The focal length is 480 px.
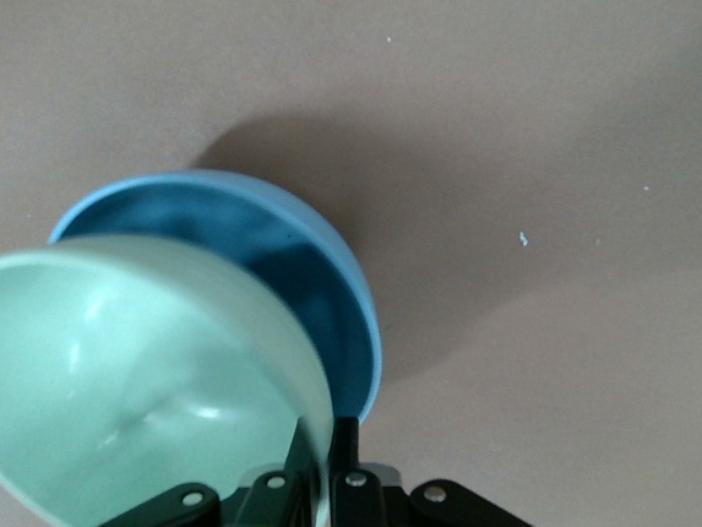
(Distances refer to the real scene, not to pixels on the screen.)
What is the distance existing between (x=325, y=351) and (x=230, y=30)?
0.452 ft

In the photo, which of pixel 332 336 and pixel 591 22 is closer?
pixel 591 22

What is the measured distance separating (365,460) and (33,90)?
0.245m

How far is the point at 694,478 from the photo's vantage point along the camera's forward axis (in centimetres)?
23.7

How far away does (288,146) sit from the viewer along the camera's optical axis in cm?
19.8

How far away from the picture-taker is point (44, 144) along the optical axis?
21.7cm

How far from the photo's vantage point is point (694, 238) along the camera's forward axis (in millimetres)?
186

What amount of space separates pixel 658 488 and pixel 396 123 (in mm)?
233

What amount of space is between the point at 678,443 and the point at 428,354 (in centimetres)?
13.3

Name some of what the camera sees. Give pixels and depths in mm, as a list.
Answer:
- blue bowl (294, 269): 203 mm
- pale green bowl (135, 378): 193 mm

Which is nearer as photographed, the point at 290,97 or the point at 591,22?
the point at 591,22

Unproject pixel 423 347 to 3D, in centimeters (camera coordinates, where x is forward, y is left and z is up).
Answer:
(23.2, -3.6, -4.1)

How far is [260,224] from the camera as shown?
19.1cm

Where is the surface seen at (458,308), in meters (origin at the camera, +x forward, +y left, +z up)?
(0.219, -0.050, -0.021)

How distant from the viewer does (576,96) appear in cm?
17.1

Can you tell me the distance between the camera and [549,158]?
0.183 meters

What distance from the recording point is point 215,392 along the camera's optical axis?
19.7 centimetres

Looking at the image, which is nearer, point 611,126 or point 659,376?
point 611,126
